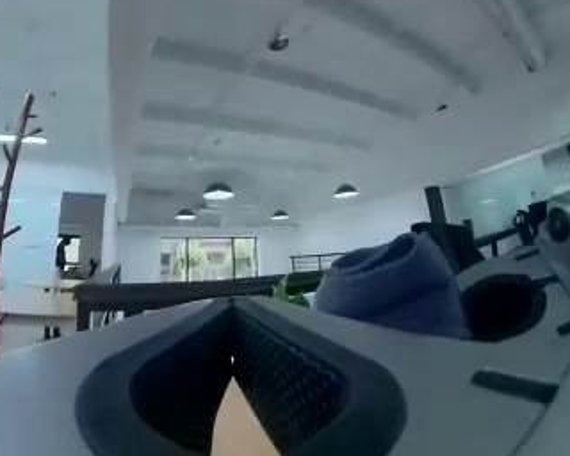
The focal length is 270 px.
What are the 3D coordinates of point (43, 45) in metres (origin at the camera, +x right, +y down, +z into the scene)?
(-2.946, -2.180, 1.988)

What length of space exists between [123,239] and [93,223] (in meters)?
1.792

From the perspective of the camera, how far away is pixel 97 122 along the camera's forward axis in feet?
12.349

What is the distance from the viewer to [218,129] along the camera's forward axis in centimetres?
457.2

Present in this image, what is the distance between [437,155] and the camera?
6.114m

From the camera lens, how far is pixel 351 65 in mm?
3517

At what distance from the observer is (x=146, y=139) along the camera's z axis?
4483 millimetres

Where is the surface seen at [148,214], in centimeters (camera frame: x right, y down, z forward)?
(-334.4, -24.6, 612.3)

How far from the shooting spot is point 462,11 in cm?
250.7

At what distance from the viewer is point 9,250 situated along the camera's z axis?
3257 mm

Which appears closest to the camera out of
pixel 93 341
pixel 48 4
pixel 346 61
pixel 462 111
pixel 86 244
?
pixel 93 341

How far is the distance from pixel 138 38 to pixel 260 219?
617.8 cm

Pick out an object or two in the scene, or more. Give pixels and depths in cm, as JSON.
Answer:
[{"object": "coat stand", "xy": [4, 202], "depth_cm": 64.7}]

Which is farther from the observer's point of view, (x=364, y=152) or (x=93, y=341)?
(x=364, y=152)

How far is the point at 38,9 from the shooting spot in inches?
59.91

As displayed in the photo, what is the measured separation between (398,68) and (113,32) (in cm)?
413.0

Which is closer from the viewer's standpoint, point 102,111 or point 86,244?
point 102,111

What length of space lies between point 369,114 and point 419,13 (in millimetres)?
2439
